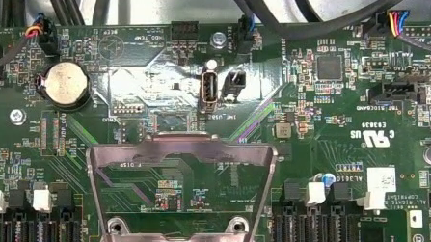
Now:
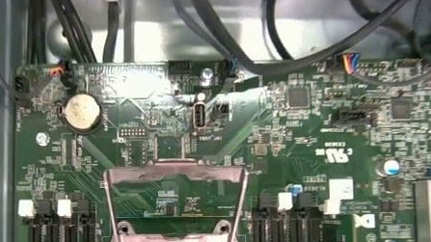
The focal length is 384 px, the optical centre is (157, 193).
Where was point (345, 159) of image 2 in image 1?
[386, 143]
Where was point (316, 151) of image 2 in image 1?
[351, 133]
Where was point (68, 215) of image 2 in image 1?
[47, 209]
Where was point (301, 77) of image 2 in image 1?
[332, 44]
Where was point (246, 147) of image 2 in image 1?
[265, 128]
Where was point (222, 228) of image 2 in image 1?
[236, 227]
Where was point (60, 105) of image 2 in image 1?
[39, 76]
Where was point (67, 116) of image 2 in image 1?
[48, 88]
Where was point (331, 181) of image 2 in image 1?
[369, 170]
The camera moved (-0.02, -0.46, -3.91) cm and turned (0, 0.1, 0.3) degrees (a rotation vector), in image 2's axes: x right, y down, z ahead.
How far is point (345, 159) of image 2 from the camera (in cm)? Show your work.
In image 1: (386, 143)
Lens distortion: small
With the camera's turn undone = (386, 143) rotated by (0, -0.1, -0.3) degrees = (385, 142)
Shift in x = 385 - 345 = 40 px
Pixels from centre = 385 - 157 = 228 px
Depth = (focal length * move right - pixels from centre * move ahead) / shift = (384 * (-0.02) - 228 * (-3.91)) / 40 = (-7.68 - (-891.48)) / 40 = 883.8 / 40 = 22.1 cm
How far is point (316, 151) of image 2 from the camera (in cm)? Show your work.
In image 1: (351, 133)
Lens distortion: small
With the camera's turn undone = (351, 133) rotated by (0, -0.1, -0.3) degrees = (350, 132)
Shift in x = 350 - 316 = 34 px
Pixels from centre = 350 - 157 = 193 px
Depth = (focal length * move right - pixels from centre * move ahead) / shift = (384 * (-0.02) - 193 * (-3.91)) / 34 = (-7.68 - (-754.63)) / 34 = 746.95 / 34 = 22.0 cm
